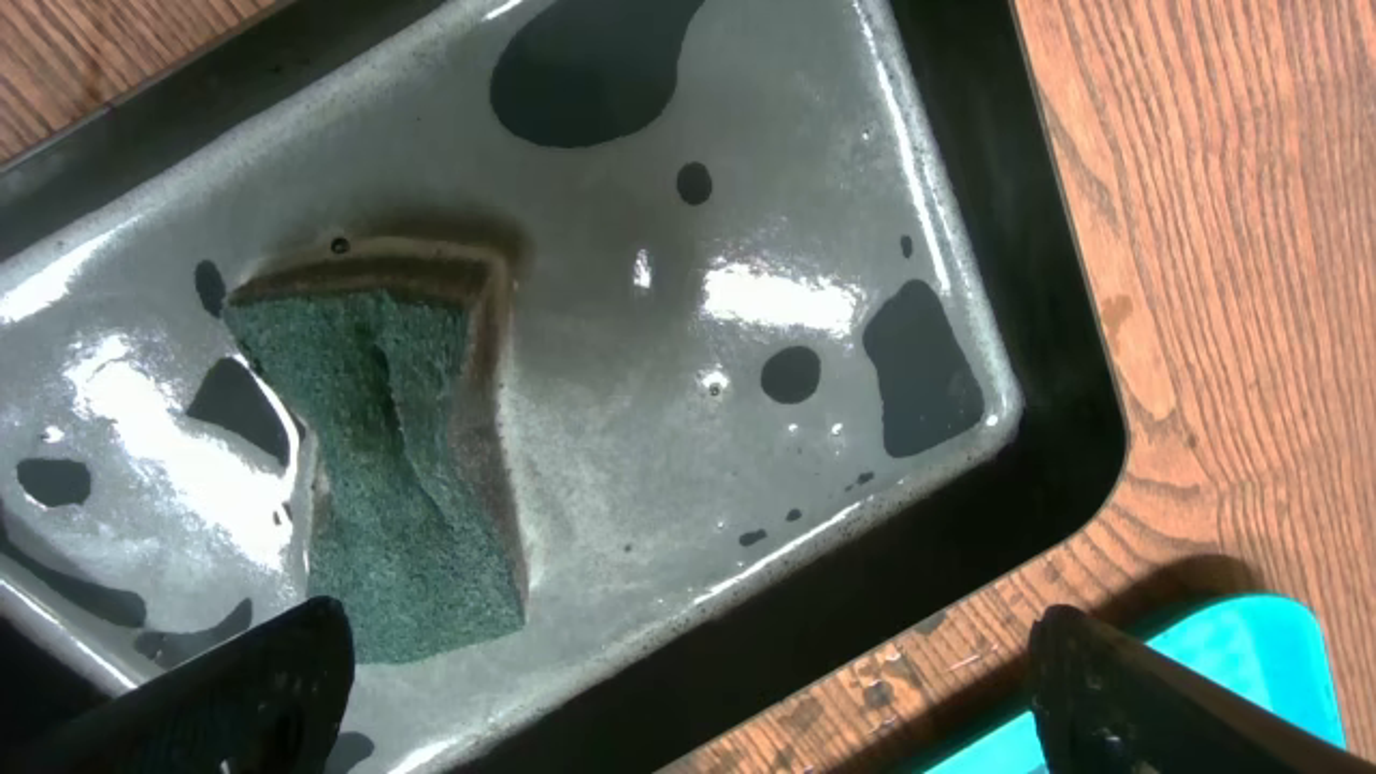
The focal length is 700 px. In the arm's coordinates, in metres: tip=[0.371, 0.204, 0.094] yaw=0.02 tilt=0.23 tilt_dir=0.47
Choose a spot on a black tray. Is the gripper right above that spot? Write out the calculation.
Black tray: at (710, 409)
Going straight down, the gripper lands at: (613, 395)
Error right in the image ≈ 0.026 m
Error up in the image ≈ -0.006 m
Image right, in the arm's axes = (cos(yaw), sin(yaw)) = (cos(0.02), sin(0.02)) = (1.000, 0.020)
Image up, in the arm's axes = (-sin(yaw), cos(yaw)) = (-0.020, 1.000)
Move = error right · image right + error up · image up = 0.026 · (1.000, 0.020) + (-0.006) · (-0.020, 1.000) = (0.026, -0.005) m
Goal = tip + move = (0.371, 0.204) + (0.026, -0.005) = (0.397, 0.199) m
Length of the move = √(0.026² + (-0.005)²) = 0.026 m
Lined up (within 0.02 m)? 0.026 ≥ 0.02, so no
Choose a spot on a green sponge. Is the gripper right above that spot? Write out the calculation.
Green sponge: at (398, 474)
Going straight down, the gripper lands at: (613, 395)
Error right in the image ≈ -0.049 m
Error up in the image ≈ -0.004 m
Image right, in the arm's axes = (cos(yaw), sin(yaw)) = (cos(0.02), sin(0.02)) = (1.000, 0.020)
Image up, in the arm's axes = (-sin(yaw), cos(yaw)) = (-0.020, 1.000)
Move = error right · image right + error up · image up = -0.049 · (1.000, 0.020) + (-0.004) · (-0.020, 1.000) = (-0.049, -0.005) m
Goal = tip + move = (0.371, 0.204) + (-0.049, -0.005) = (0.322, 0.199) m
Length of the move = √((-0.049)² + (-0.005)²) = 0.049 m
Lined up (within 0.02 m)? 0.049 ≥ 0.02, so no
